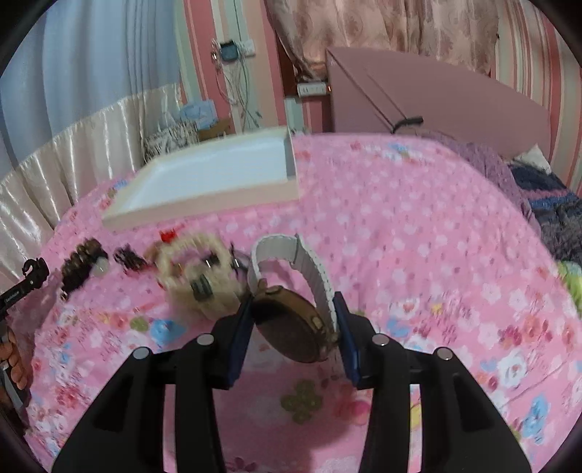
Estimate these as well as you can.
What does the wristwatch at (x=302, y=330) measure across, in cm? 4.0 cm
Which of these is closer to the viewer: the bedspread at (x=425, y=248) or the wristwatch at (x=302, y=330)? the wristwatch
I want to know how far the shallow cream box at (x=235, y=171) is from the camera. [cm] 37.9 cm
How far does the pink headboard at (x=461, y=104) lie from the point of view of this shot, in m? 0.772 m
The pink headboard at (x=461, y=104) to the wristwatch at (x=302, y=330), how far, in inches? 54.1 in
